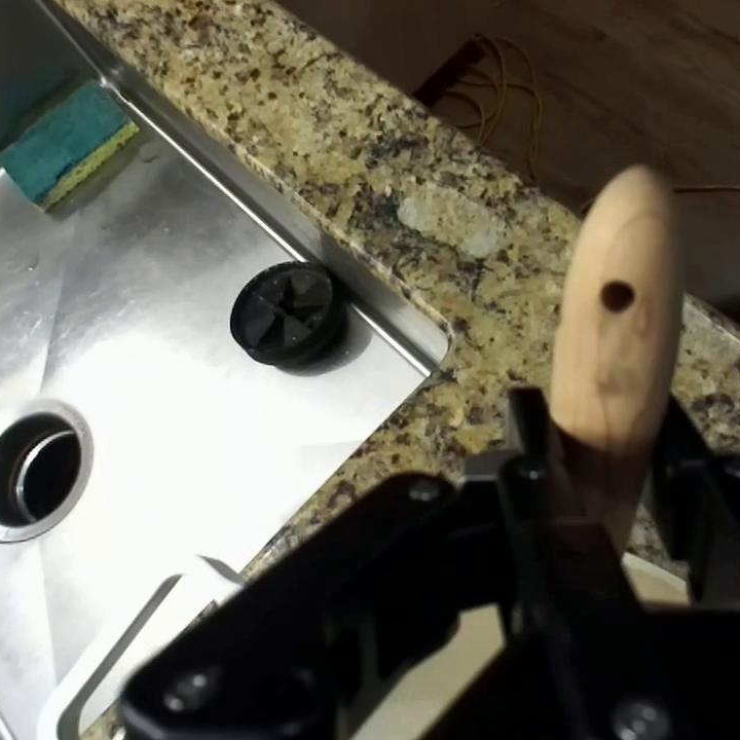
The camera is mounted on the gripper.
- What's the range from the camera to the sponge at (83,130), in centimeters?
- Around 66.3 centimeters.
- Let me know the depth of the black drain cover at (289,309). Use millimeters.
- The depth is 556 millimeters.
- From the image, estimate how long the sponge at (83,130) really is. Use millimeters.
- Maybe 110 millimeters.
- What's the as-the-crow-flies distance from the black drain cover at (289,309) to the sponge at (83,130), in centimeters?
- I'd say 28.5 centimeters.
